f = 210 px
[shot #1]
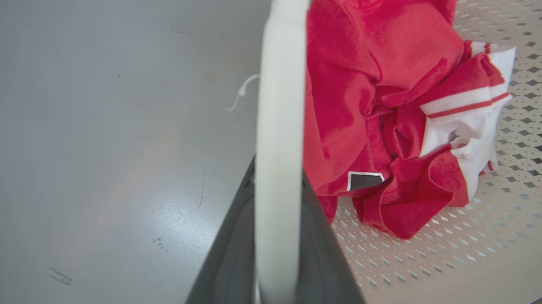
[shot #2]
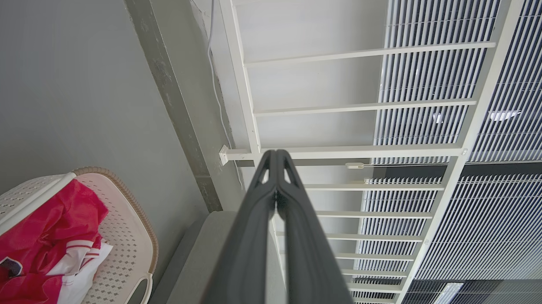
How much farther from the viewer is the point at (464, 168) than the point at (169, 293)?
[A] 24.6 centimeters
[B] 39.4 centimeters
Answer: [B] 39.4 centimeters
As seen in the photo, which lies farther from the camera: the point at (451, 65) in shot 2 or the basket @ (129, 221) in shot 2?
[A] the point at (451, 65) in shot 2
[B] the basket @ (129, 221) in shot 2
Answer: [A] the point at (451, 65) in shot 2
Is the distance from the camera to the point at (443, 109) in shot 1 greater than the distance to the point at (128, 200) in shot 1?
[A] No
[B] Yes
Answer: [A] No
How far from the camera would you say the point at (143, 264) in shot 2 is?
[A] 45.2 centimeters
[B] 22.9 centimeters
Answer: [A] 45.2 centimeters
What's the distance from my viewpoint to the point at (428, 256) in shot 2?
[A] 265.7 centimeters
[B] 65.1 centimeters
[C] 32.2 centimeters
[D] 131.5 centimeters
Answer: [D] 131.5 centimeters
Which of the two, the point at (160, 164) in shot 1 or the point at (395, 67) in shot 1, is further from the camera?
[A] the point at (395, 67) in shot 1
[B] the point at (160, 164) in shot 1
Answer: [B] the point at (160, 164) in shot 1
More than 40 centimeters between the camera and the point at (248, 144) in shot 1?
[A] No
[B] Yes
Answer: [A] No
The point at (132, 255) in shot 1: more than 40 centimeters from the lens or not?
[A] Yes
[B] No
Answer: [B] No
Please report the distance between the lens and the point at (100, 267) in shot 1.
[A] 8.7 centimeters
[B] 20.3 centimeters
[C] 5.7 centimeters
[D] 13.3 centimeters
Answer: [B] 20.3 centimeters
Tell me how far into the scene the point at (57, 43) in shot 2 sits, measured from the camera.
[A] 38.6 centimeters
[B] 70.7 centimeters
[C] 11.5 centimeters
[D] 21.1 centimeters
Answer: [A] 38.6 centimeters
